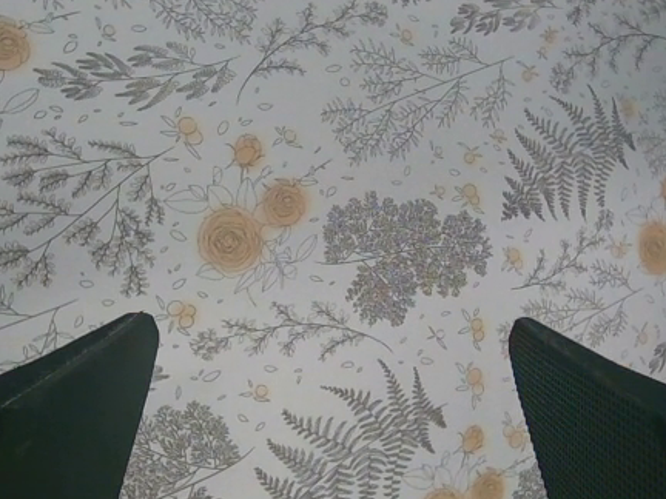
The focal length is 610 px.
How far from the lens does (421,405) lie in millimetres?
409

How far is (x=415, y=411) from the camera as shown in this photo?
0.407 metres

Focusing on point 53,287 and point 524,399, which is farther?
point 53,287

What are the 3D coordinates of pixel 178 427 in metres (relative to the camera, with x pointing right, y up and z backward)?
(-0.088, -0.102, -0.344)

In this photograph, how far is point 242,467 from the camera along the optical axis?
1.172ft

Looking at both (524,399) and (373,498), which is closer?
(524,399)

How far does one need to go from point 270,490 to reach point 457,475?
0.136m

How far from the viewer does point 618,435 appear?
3.61 inches

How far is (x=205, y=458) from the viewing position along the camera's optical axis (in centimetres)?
34.9

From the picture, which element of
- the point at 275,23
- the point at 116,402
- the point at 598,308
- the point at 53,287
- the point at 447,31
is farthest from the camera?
the point at 598,308

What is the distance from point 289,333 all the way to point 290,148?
4.55 inches

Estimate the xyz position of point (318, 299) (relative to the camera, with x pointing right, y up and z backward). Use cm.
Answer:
(-0.9, -3.2, -38.3)

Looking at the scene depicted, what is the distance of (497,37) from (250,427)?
13.00 inches

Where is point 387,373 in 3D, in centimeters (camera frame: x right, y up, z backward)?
(3.6, -8.2, -40.0)

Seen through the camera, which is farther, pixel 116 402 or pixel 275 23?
pixel 275 23

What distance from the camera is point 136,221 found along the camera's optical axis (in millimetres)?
342

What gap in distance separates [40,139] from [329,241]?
0.176m

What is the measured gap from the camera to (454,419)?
0.419 meters

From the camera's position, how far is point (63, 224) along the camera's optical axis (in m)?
0.326

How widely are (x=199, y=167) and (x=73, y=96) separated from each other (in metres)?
0.078

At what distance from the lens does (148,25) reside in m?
0.351

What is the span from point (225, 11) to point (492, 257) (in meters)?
0.247

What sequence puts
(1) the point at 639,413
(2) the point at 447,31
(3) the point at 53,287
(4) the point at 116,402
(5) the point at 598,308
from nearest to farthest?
(1) the point at 639,413 → (4) the point at 116,402 → (3) the point at 53,287 → (2) the point at 447,31 → (5) the point at 598,308
